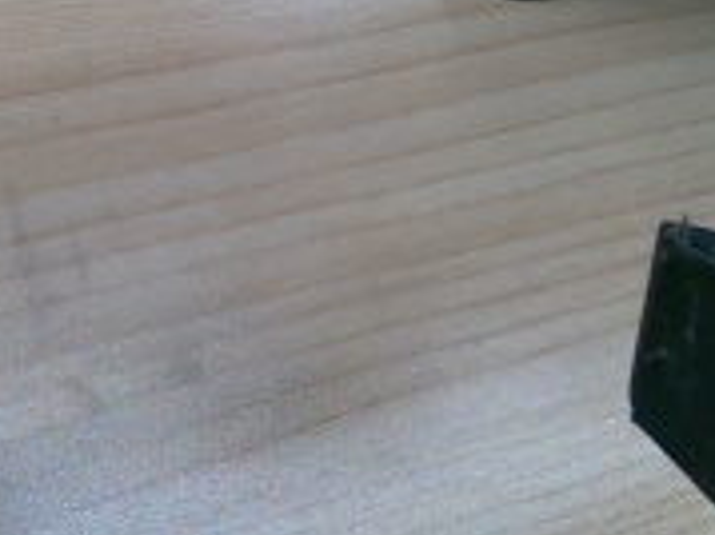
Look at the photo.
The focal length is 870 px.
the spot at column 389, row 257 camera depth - 157 millimetres.
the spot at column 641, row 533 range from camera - 145 millimetres.
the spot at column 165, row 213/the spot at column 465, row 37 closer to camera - The spot at column 165, row 213.
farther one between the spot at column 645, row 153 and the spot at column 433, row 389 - The spot at column 645, row 153.
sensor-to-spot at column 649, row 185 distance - 182 millimetres.
